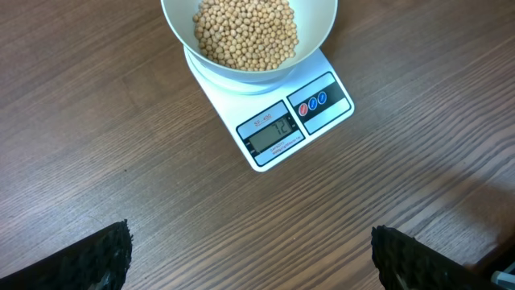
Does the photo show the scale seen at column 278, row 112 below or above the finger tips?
In the photo, the scale seen at column 278, row 112 is above the finger tips.

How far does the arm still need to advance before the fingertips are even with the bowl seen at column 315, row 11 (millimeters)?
Looks like 244 mm.

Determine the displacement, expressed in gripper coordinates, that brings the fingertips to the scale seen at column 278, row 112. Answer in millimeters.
Move 24 mm right, 31 mm down and 230 mm forward.

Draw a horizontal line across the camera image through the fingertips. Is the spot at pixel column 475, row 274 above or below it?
The spot at pixel column 475, row 274 appears below the fingertips in the camera image.

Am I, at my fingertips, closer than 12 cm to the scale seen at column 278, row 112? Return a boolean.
false

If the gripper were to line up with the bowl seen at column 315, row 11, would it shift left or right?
For the bowl seen at column 315, row 11, it's right.

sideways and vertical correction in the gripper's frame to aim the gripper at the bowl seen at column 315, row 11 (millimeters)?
To line the gripper up with the bowl seen at column 315, row 11 in its own frame, it should move 62 mm right and 78 mm up.

